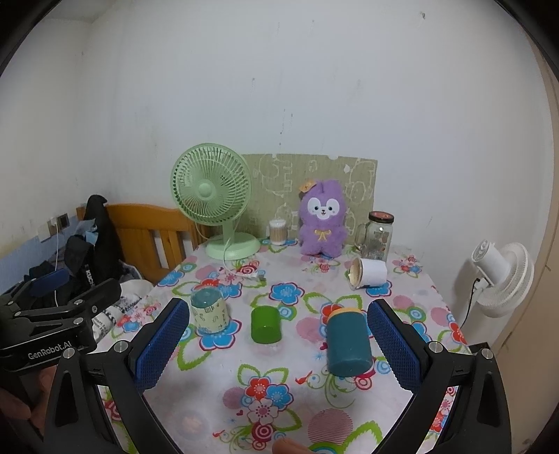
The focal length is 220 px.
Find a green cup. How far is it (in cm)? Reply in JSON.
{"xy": [266, 325], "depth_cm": 31.9}
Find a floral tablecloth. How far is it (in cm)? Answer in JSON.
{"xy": [280, 395], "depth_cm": 24.2}
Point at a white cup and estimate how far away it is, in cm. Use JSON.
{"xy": [369, 273], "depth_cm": 43.8}
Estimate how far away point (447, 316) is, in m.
0.338
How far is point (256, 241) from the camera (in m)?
0.681
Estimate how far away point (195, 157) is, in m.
0.471
